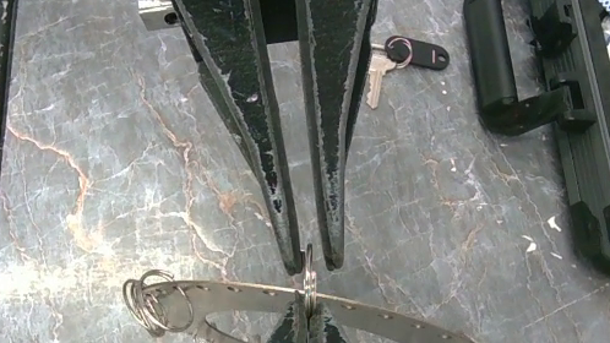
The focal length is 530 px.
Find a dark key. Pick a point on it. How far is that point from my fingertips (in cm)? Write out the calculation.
Where the fingertips would meet: pixel (308, 311), depth ≈ 15.0 cm
Dark key: pixel (413, 53), depth ≈ 37.7 cm
Ahead = object depth - fingertip depth = 37.7 - 15.0 = 22.7 cm
Right of the fingertips ≈ 7.2 cm
Down from the fingertips ≈ -15.8 cm
Total distance = √(ahead² + right² + down²) = √(22.7² + 7.2² + (-15.8)²) = 28.6 cm
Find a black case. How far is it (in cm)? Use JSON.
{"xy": [586, 96], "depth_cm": 31.9}
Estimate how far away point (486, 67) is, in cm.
36.3
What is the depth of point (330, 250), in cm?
14.9
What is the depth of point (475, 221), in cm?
34.6
